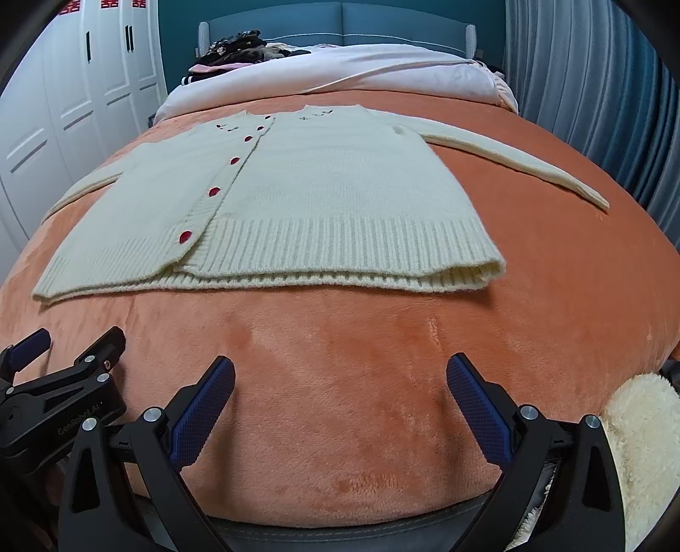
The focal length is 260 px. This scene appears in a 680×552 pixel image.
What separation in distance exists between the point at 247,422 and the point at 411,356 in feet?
0.263

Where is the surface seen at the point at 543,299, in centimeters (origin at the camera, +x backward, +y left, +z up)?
(-14.0, -13.9, -1.0)

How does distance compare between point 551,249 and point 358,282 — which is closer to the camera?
point 358,282

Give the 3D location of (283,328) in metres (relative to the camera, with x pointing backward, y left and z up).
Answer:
(-0.127, 0.029, -0.022)

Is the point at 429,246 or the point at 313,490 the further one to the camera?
the point at 429,246

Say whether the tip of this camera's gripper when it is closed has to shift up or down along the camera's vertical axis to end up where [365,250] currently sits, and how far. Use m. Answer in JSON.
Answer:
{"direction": "up", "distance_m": 0.057}

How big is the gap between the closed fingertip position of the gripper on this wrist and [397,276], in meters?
0.053

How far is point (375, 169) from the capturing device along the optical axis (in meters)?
0.234

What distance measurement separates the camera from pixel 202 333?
0.403 ft

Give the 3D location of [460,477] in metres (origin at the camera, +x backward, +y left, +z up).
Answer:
(-0.079, -0.050, -0.080)

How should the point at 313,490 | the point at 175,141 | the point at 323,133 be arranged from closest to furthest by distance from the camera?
the point at 313,490 → the point at 323,133 → the point at 175,141

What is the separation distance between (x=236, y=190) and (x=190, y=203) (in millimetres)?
44

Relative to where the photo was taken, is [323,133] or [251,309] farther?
[323,133]

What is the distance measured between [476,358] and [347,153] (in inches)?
9.51

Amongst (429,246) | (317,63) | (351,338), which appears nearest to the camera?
(351,338)

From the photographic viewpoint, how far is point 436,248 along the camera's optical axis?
0.491 ft

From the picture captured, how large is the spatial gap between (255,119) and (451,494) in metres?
0.568

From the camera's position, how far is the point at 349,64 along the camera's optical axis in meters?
0.713

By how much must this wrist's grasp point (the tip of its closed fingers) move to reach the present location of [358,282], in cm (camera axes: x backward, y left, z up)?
(-1.4, -0.9, 3.8)

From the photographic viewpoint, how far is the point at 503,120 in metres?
0.668

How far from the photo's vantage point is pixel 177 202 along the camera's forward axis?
0.660ft

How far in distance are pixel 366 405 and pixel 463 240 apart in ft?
0.371

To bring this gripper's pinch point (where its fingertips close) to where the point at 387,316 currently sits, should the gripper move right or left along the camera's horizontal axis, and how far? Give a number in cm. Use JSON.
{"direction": "right", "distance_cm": 2.3}

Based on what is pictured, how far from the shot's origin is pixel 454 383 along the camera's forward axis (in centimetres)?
9.6

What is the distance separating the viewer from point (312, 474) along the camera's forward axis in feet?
0.273

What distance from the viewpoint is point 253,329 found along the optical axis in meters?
0.126

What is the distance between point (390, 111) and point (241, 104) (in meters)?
0.521
